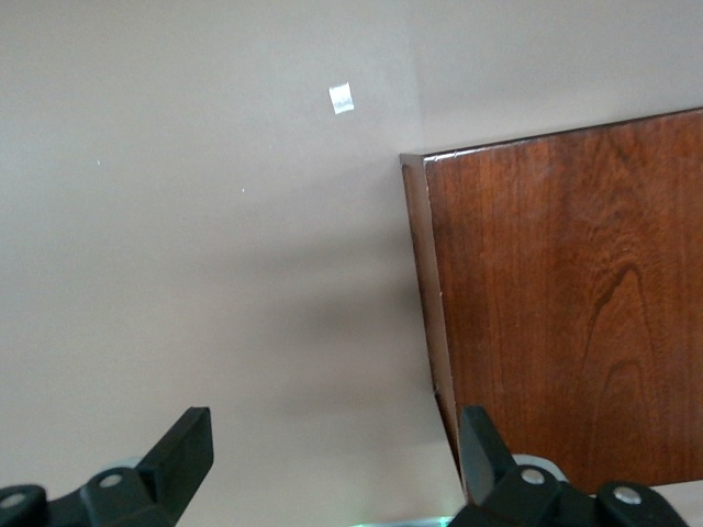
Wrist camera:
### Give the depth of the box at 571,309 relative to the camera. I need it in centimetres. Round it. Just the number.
35

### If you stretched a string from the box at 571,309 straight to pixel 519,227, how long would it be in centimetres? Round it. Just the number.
9

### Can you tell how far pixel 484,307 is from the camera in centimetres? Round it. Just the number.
35

